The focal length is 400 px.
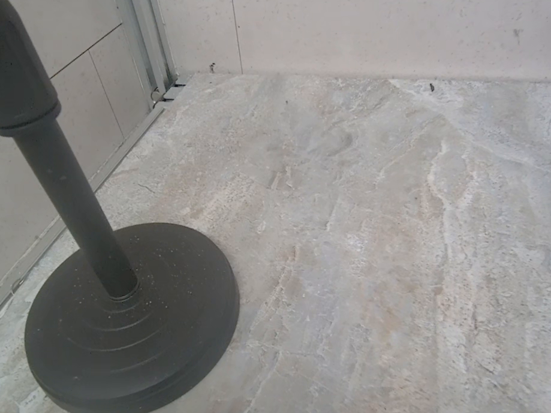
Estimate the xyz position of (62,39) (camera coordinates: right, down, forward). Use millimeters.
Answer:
(-173, -123, 345)

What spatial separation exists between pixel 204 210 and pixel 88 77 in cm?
18.7

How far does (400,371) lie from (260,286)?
0.08 meters

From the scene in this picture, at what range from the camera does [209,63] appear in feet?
1.54

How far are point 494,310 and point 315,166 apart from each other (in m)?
0.15

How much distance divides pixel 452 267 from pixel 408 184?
2.68 inches

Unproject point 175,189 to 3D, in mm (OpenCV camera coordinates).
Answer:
(-71, -9, 291)

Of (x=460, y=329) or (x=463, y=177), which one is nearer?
(x=460, y=329)

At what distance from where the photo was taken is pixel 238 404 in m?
0.17

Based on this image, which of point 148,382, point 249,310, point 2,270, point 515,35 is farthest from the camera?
point 515,35

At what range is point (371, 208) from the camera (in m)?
0.25

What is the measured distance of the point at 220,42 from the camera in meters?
0.45

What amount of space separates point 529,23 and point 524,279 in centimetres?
25.0

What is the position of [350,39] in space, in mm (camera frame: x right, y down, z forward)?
(72, -146, 414)

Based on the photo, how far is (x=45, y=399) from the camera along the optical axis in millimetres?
185

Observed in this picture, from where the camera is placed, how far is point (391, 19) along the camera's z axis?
1.291 ft

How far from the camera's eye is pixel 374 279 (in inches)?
8.37

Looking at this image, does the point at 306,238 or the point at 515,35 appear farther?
the point at 515,35

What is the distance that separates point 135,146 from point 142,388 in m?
0.22

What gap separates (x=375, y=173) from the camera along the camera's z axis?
277 millimetres

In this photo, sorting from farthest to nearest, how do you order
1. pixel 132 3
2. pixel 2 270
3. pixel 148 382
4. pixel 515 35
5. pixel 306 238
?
pixel 132 3 > pixel 515 35 > pixel 2 270 > pixel 306 238 > pixel 148 382

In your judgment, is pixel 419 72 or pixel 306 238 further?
pixel 419 72

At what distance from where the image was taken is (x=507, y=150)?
0.28m
